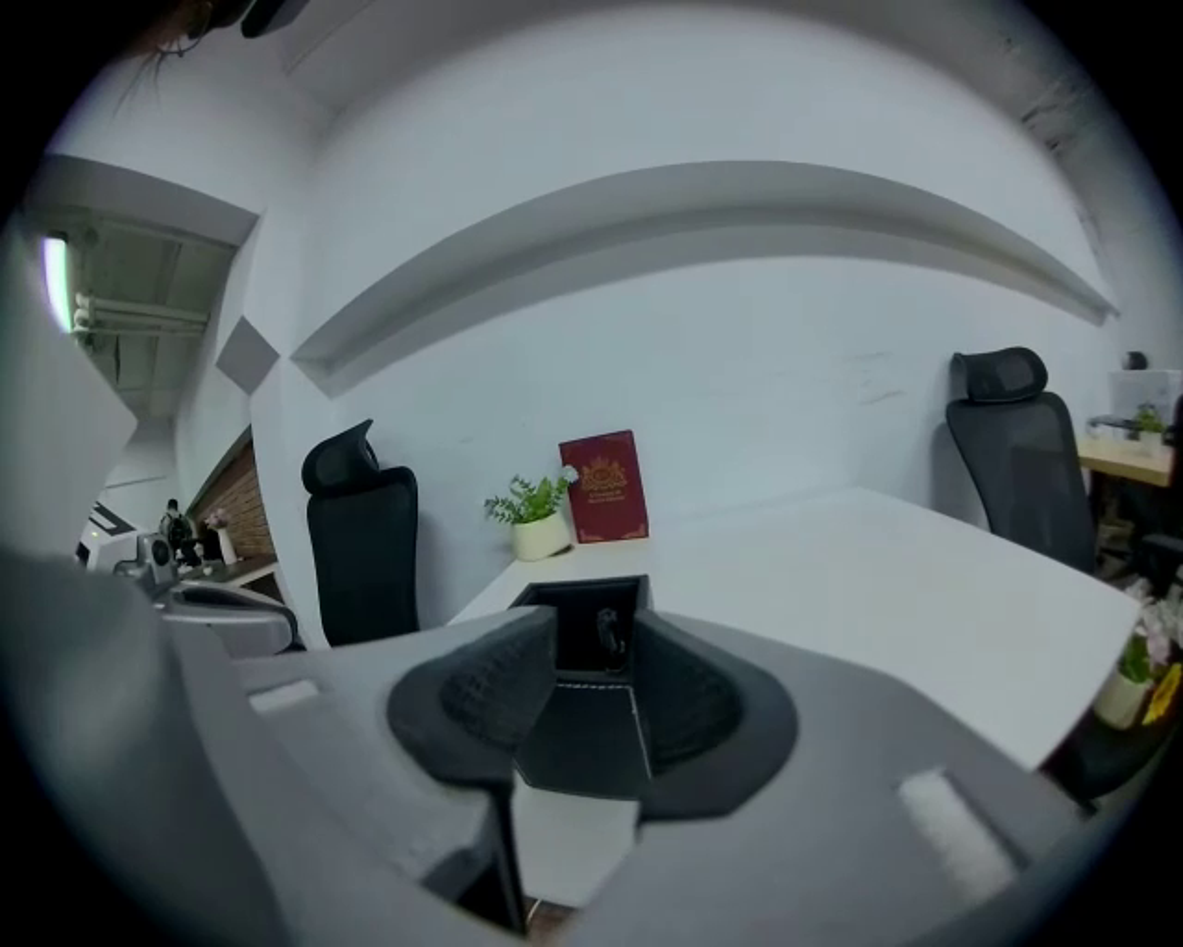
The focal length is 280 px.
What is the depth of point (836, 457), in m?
0.53
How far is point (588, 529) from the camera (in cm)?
58.5
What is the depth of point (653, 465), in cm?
61.0
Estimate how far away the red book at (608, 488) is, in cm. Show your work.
Actual span ≈ 14.7 cm
Edge pixels: (571, 496), (639, 483)
Span in the image = √((639 − 571)² + (496 − 483)²) = 69 px
Distance = focal length × actual span ÷ span in the image = 280 × 14.7 ÷ 69 = 59.7 cm
